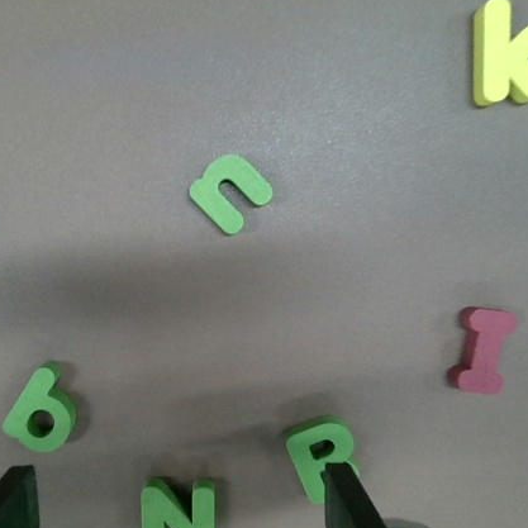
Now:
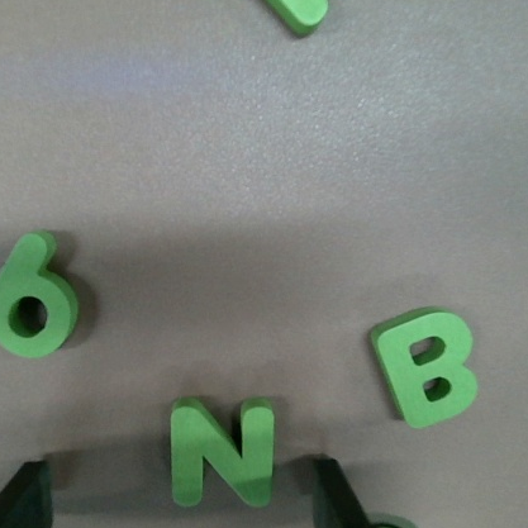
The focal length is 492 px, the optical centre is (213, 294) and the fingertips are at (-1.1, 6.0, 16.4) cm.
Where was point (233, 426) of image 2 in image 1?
[186, 499]
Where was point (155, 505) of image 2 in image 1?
out of view
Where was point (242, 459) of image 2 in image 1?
[192, 524]
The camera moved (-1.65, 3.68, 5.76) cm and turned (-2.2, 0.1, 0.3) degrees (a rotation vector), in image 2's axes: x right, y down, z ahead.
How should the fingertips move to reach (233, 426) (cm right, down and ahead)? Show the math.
Same point in image 1: (186, 499)
Lens distortion: small
Without the rotation = (186, 499) rotated by (2.2, -0.1, -0.3) degrees = (187, 477)
Disparity in y = 477 - 426 = 51 px
Pixels from centre = 477 - 294 = 183 px
Depth = (focal length * move down - pixels from centre * move ahead) / disparity = (492 * 3.68 - 183 * 5.76) / 51 = (1810.56 - 1054.08) / 51 = 756.48 / 51 = 14.8 cm
Right of the camera = (x - centre x) * depth / focal length = (233 - 213) * 14.8 / 492 = 0.6 cm
Down from the camera = (y - centre y) * depth / focal length = (426 - 294) * 14.8 / 492 = 4.0 cm
Offset = (right, down, depth) - fingertips = (0.6, 4.0, 14.8) - (-1.1, 6.0, 16.4) = (1.7, -2.0, -1.6) cm
If I closed now, would that point be between the fingertips? no
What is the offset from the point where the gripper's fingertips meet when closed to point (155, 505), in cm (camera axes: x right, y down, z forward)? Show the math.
Same point in image 1: out of view, so can't triangulate
Depth: about 15.1 cm
Right of the camera = (x - centre x) * depth / focal length = (155 - 213) * 15.1 / 492 = -1.8 cm
Down from the camera = (y - centre y) * depth / focal length = (505 - 294) * 15.1 / 492 = 6.5 cm
Offset = (right, down, depth) - fingertips = (-1.8, 6.5, 15.1) - (-1.1, 6.0, 16.4) = (-0.7, 0.5, -1.3) cm
If I closed now, would that point be between the fingertips? yes
